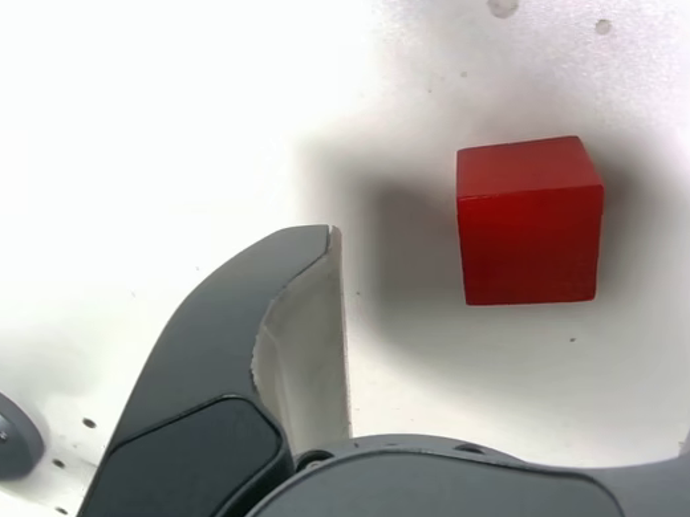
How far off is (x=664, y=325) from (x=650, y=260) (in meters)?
0.033

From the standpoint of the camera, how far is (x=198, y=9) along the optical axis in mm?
179

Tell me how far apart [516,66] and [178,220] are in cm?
14.8

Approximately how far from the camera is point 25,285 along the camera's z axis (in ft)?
0.876

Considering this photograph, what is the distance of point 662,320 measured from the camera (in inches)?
8.24

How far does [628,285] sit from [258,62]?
0.539 ft

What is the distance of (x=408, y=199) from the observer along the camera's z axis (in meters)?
0.202

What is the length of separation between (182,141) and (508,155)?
124mm

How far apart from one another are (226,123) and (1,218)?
13.2cm

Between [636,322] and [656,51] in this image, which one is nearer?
[656,51]

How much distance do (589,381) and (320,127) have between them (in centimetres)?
16.3

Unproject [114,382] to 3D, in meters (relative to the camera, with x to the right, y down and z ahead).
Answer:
(-0.135, 0.073, 0.296)

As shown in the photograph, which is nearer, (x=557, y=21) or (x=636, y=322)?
(x=557, y=21)

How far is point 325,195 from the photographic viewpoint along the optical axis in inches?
8.17

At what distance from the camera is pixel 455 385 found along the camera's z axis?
249mm

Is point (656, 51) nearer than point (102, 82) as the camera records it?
Yes

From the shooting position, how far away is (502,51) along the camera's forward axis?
169 mm

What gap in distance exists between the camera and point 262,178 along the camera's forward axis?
0.684ft

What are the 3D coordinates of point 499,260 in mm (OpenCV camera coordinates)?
(49, 1, 164)

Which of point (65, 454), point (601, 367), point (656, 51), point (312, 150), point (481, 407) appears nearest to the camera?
point (656, 51)

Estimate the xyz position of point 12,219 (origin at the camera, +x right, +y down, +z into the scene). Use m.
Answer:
(-0.160, -0.019, 0.244)

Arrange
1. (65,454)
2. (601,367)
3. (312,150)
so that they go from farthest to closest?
(65,454) > (601,367) > (312,150)

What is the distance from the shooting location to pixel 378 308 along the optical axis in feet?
0.763
